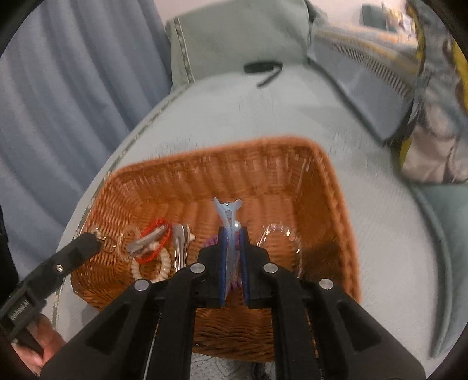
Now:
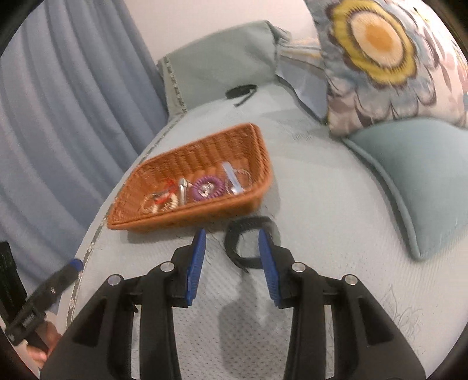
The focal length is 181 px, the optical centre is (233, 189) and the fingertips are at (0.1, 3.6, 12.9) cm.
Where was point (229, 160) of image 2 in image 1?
[261, 194]
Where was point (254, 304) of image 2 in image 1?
out of view
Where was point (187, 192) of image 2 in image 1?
[187, 251]
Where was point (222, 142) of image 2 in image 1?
[253, 162]
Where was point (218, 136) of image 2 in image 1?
[248, 152]
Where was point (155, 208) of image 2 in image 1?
[135, 268]
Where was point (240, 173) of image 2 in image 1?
[282, 235]
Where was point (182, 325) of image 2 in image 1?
out of view
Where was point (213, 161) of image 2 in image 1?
[233, 190]
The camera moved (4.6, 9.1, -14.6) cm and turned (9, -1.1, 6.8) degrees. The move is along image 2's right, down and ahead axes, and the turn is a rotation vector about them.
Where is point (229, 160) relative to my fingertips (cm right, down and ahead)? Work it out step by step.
In image 1: (261, 194)
Lens distortion: small
With the camera's turn undone = (261, 194) rotated by (-9, 1.1, -6.8) degrees = (267, 219)
Disparity in y = 219 - 160 = 59 px
Pixels from centre = 219 - 189 = 30 px
Depth = (focal length × move down - pixels from centre × move ahead) / disparity = (181 × 9.1 - 30 × (-14.6)) / 59 = (1647.1 - (-438)) / 59 = 2085.1 / 59 = 35.3 cm
Right of the camera ≈ -0.7 cm
Down from the camera ≈ -5.9 cm
Offset = (right, down, depth) - fingertips = (-0.7, -5.9, 35.3) - (0.1, 3.6, 12.9) = (-0.8, -9.5, 22.4) cm
Would closing now pinch that exact spot? no
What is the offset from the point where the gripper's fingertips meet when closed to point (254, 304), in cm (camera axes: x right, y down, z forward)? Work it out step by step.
In image 1: out of view, so can't triangulate
Depth ≈ 16.3 cm
Right of the camera ≈ 2.2 cm
Down from the camera ≈ 12.3 cm
Offset = (right, down, depth) - fingertips = (2.2, 12.3, 16.3) - (0.1, 3.6, 12.9) = (2.1, 8.7, 3.4) cm
Would closing now pinch that exact spot? no
